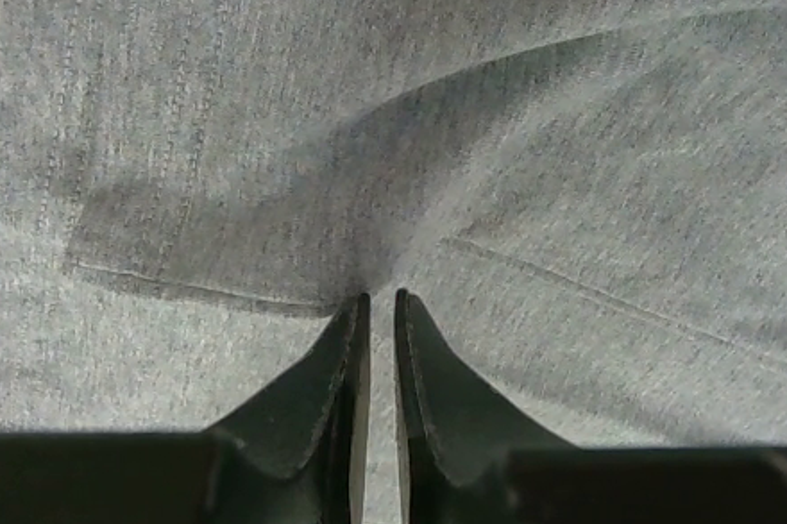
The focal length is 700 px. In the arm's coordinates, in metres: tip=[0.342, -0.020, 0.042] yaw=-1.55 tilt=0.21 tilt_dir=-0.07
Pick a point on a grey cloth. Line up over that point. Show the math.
Grey cloth: at (582, 65)
Where the gripper would land: (378, 246)
Error right in the picture ~ 0.042 m
Error up in the picture ~ 0.044 m
Picture right, in the arm's axes = (cos(yaw), sin(yaw)) = (cos(-1.55), sin(-1.55)) = (0.021, -1.000)
Picture up, in the arm's axes = (-sin(yaw), cos(yaw)) = (1.000, 0.021)
Move = error right * picture right + error up * picture up = 0.042 * (0.021, -1.000) + 0.044 * (1.000, 0.021) = (0.045, -0.041) m
Target = tip + move = (0.342, -0.020) + (0.045, -0.041) = (0.387, -0.061) m
Distance to move = sqrt(0.045**2 + (-0.041)**2) = 0.061 m
Lined up already (within 0.02 m)? 0.061 >= 0.02, so no
